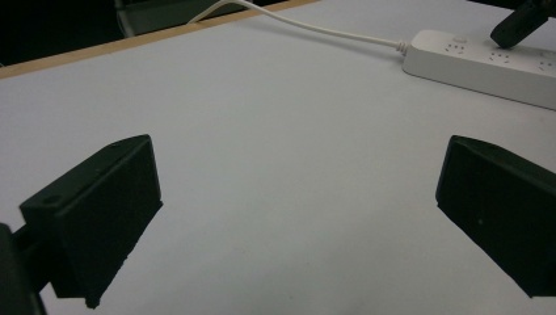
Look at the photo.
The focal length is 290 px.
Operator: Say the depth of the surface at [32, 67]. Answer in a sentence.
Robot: Looking through the camera, the surface at [32, 67] is about 37.4 cm away.
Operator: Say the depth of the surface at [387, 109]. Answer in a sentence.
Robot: The picture puts the surface at [387, 109] at a depth of 28.6 cm.
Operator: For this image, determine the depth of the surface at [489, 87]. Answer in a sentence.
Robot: The camera sees the surface at [489, 87] at a depth of 29.8 cm.
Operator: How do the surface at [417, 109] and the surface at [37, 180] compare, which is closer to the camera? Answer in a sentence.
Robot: The nearer to the camera, of the surface at [417, 109] and the surface at [37, 180], is the surface at [37, 180].
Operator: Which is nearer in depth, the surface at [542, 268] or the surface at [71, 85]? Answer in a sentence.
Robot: Comparing how far the surface at [542, 268] and the surface at [71, 85] are from the camera, the nearer is the surface at [542, 268].
